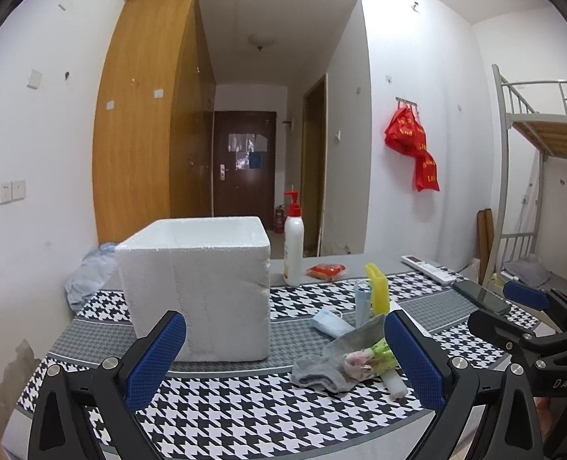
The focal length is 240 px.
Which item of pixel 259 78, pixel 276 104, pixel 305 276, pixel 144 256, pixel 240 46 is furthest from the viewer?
pixel 276 104

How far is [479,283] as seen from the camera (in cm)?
170.8

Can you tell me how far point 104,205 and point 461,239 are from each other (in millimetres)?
2891

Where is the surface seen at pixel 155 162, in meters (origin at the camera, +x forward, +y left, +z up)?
(1.282, 0.790, 0.427)

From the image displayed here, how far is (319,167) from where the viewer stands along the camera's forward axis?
2855 mm

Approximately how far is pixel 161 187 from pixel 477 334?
5.060ft

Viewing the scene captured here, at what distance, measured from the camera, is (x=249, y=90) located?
3.54m

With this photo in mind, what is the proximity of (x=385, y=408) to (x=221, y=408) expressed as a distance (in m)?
0.18

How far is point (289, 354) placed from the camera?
0.974 feet

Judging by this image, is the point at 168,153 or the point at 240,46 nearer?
the point at 168,153

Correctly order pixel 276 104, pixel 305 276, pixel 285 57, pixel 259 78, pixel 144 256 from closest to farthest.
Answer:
pixel 144 256 → pixel 305 276 → pixel 285 57 → pixel 259 78 → pixel 276 104

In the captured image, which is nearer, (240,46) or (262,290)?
(262,290)

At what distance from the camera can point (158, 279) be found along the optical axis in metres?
0.23

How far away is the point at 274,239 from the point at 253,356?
3.27 metres

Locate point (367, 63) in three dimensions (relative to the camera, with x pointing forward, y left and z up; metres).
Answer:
(1.301, -0.579, 1.174)

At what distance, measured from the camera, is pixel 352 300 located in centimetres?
44.5

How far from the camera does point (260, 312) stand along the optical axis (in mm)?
262

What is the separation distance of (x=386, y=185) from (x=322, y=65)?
1605mm

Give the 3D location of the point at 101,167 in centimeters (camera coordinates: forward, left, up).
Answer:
(119.8, 119.4, 42.8)

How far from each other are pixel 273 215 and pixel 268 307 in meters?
3.86

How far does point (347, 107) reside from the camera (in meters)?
1.69

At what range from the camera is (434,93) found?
1402 millimetres

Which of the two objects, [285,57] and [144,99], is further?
[285,57]
